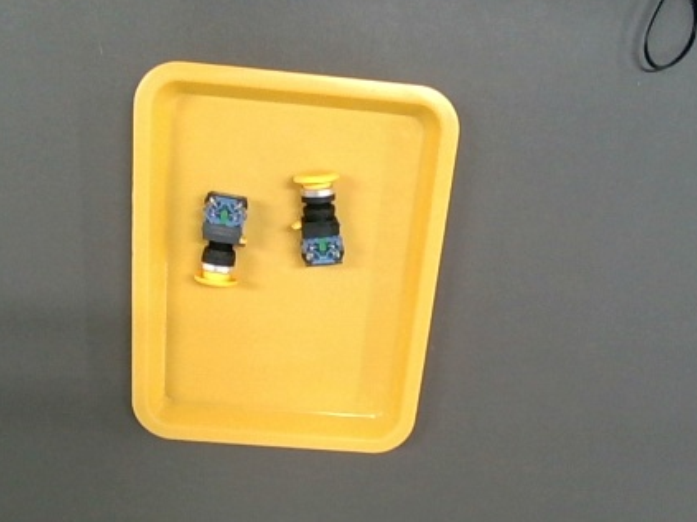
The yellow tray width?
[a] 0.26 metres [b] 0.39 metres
a

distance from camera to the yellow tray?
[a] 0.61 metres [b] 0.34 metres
a

